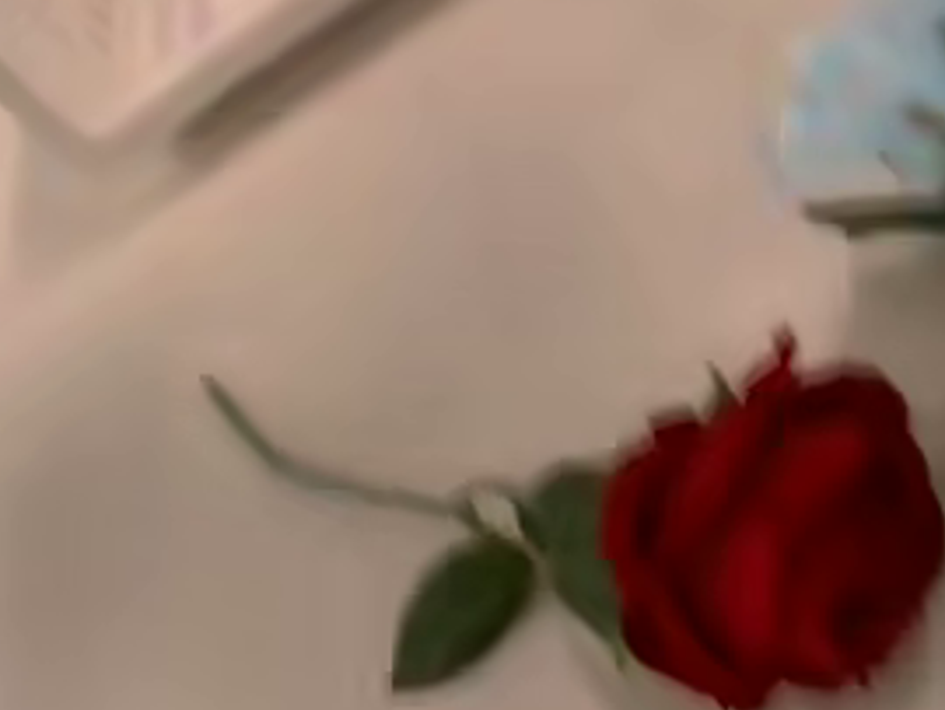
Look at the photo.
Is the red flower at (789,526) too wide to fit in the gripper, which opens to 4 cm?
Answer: Yes.
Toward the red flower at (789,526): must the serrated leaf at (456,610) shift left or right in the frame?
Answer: right
